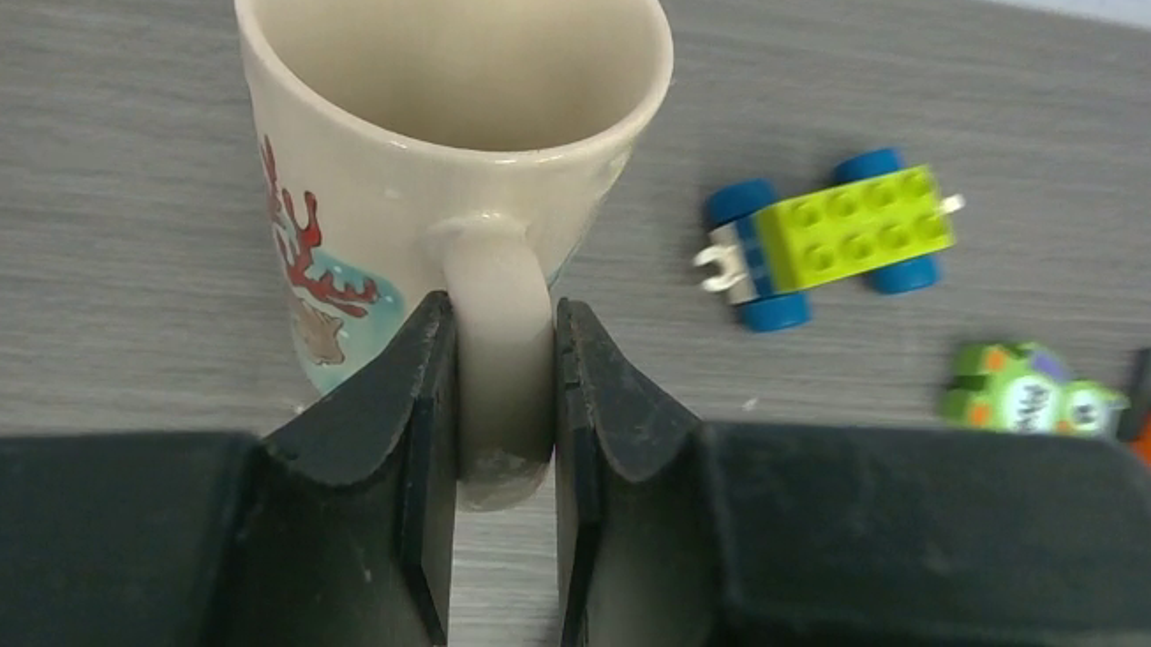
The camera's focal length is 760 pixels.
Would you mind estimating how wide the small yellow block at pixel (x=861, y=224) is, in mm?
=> 31
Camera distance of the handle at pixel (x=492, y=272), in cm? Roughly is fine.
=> 13
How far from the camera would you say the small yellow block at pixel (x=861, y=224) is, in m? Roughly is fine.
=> 0.27
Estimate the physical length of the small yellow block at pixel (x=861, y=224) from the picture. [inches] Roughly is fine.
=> 3
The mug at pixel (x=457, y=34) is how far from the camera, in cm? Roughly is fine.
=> 19
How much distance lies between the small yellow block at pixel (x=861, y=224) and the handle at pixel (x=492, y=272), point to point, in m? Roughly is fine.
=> 0.19
